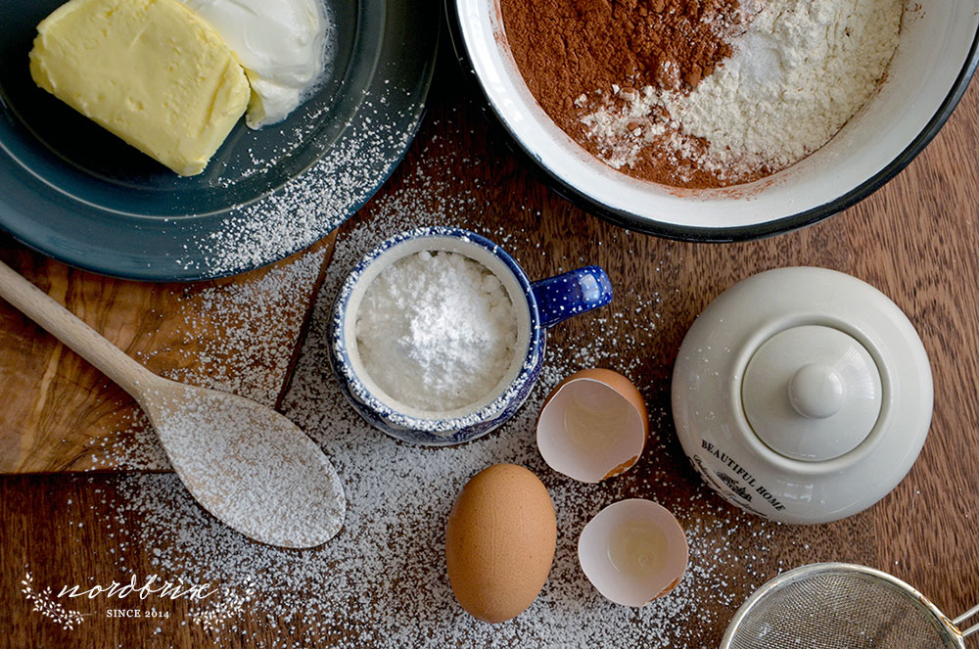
**Question:** How far is the empty eggshell at (633, 551) from where the picture was taken in cm?
**Answer:** The camera sees the empty eggshell at (633, 551) at a depth of 43.0 cm.

**Question:** Estimate the distance between the camera and the brown egg at (500, 542). Report lengths in cm.
**Answer:** The brown egg at (500, 542) lies at roughly 39.2 cm from the camera.

**Question:** what is distance of the blue and white speckled mug at (530, 335) to the camera
Report lengths in cm.
**Answer:** The distance between the lens and the blue and white speckled mug at (530, 335) is 39.8 cm.

**Question:** The spot at (909, 545) closer than 20 cm to the lens? (yes/no)
**Answer:** no

